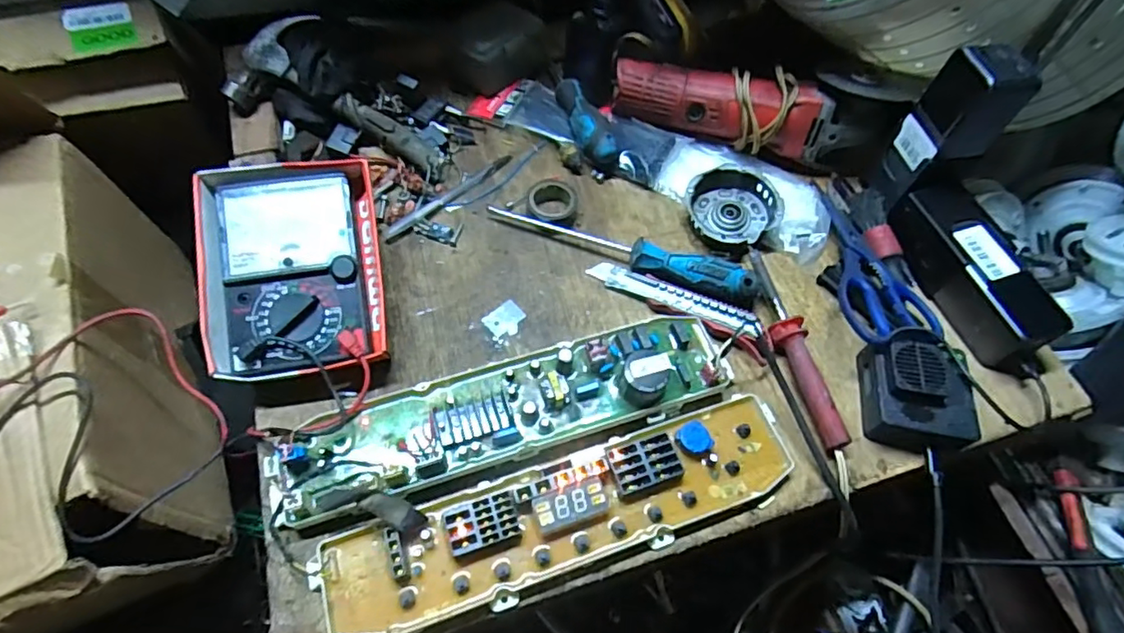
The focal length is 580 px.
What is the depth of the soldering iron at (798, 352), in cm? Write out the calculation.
Edges: (755, 249), (836, 451)
Physical size across the view ≈ 18.1 cm
Size in pixels = √((836 − 755)² + (451 − 249)²) = 218 px
Distance from the camera = focal length × physical size ÷ size in pixels = 580 × 18.1 ÷ 218 = 48.2 cm
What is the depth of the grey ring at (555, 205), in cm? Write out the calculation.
Edges: (525, 202), (578, 202)
Physical size across the view ≈ 5.0 cm
Size in pixels = 578 − 525 = 53 px
Distance from the camera = focal length × physical size ÷ size in pixels = 580 × 5.0 ÷ 53 = 54.7 cm
